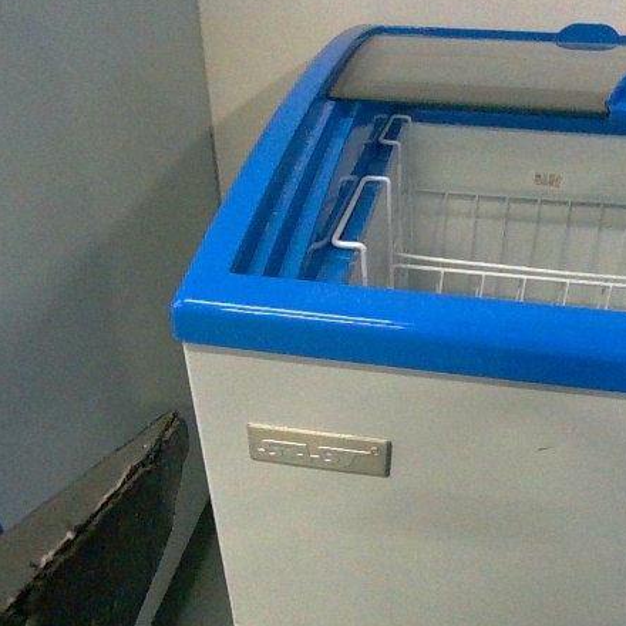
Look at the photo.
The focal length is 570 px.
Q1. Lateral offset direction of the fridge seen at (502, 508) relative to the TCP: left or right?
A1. Right.

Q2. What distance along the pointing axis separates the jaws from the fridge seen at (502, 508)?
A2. Around 0.120 meters.

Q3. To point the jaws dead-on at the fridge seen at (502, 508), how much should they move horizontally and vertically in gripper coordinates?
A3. Right by 0.062 meters, down by 0.155 meters.

